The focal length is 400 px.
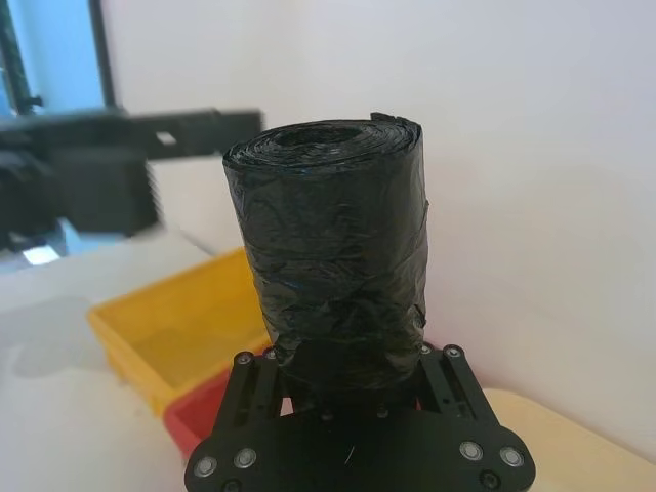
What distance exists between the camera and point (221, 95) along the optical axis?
0.550 m

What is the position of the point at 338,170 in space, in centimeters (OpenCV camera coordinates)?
(0.2, -1.5, 8.2)

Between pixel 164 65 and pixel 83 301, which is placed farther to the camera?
pixel 164 65

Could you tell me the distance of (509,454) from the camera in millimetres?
102

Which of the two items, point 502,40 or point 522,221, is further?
point 522,221

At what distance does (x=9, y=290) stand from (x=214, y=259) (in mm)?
291

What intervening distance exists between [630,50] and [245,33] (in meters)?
0.396

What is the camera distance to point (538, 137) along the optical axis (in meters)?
0.308

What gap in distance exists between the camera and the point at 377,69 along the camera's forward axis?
0.383 metres

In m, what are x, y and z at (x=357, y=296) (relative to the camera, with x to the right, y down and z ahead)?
(0.007, 0.013, 0.100)

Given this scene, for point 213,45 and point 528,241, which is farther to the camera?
point 213,45

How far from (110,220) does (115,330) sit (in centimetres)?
41.5

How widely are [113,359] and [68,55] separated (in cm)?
87.7

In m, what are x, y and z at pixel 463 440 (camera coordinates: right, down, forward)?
(0.035, 0.052, 0.106)

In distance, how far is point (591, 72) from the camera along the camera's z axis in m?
0.270

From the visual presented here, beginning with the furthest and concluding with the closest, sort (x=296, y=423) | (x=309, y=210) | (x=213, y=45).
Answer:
1. (x=213, y=45)
2. (x=296, y=423)
3. (x=309, y=210)

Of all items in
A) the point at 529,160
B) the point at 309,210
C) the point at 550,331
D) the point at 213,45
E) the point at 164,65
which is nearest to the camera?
the point at 309,210

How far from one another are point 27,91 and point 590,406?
5.104ft

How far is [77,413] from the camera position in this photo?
39.8cm

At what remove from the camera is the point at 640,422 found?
1.060 feet

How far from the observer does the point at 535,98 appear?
301 millimetres

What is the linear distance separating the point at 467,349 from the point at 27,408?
449 mm

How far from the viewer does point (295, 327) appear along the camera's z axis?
0.108 metres
